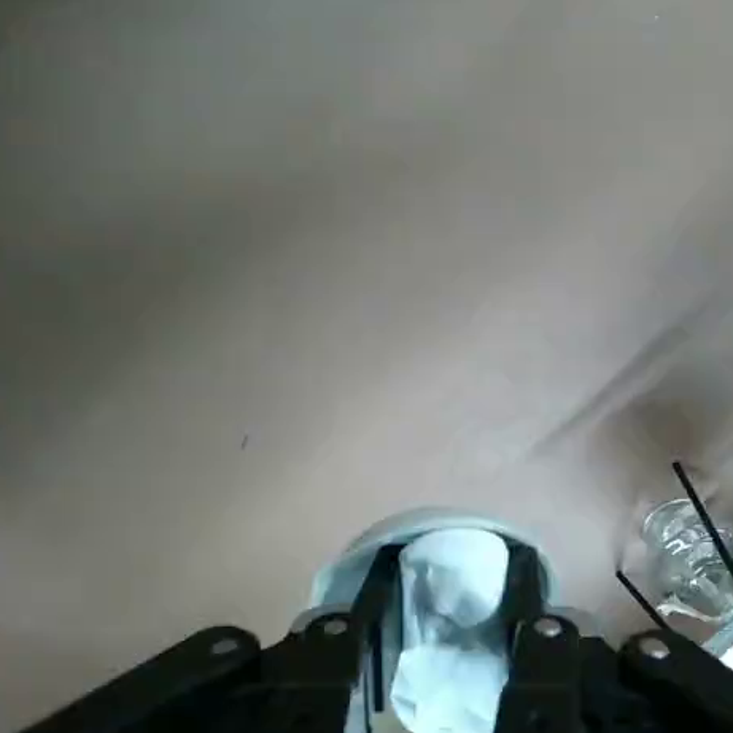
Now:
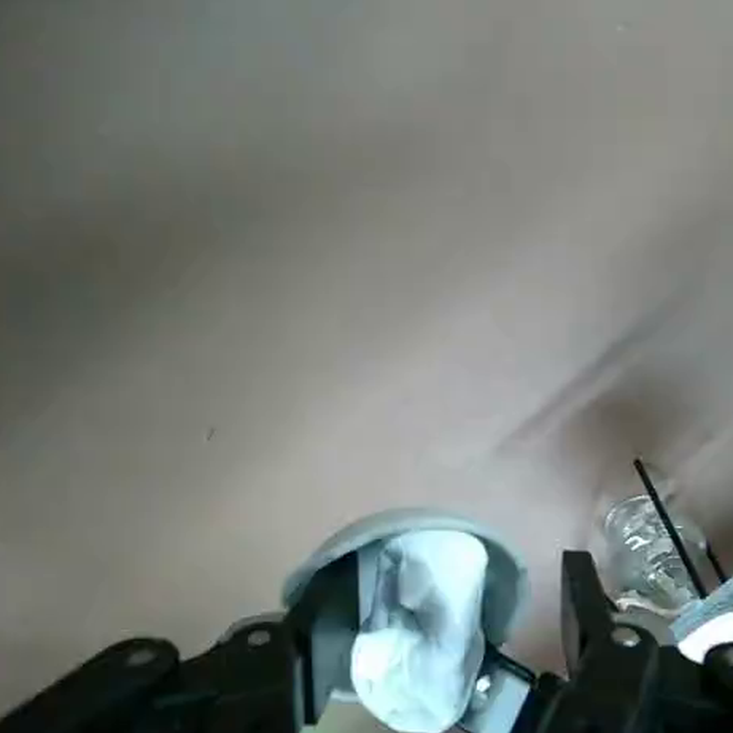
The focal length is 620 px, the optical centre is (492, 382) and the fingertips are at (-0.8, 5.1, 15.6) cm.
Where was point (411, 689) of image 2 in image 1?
[458, 700]
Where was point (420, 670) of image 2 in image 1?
[465, 678]
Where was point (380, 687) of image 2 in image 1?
[424, 700]
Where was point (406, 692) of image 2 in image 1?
[453, 703]
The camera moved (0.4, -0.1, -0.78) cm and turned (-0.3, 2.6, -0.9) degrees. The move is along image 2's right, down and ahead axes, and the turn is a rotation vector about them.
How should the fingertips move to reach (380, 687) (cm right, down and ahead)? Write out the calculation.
Match in image 1: (424, 700)
Lens distortion: small
Without the rotation = (424, 700) rotated by (0.3, -2.6, 0.9) degrees = (391, 697)
Parallax in x = 391 - 380 = 11 px
Pixels from centre = 391 - 492 = -101 px
Depth = (focal length * move right - pixels from centre * move ahead) / parallax = (620 * 0.4 - (-101) * (-0.78)) / 11 = (248 - 78.78) / 11 = 169.22 / 11 = 15.4 cm
Right of the camera = (x - centre x) * depth / focal length = (380 - 492) * 15.4 / 620 = -2.8 cm
Down from the camera = (y - centre y) * depth / focal length = (687 - 382) * 15.4 / 620 = 7.6 cm
From the fingertips = (right, down, depth) - fingertips = (-2.8, 7.6, 15.4) - (-0.8, 5.1, 15.6) = (-2.0, 2.5, -0.2) cm
Would closing now pinch that exact spot? no
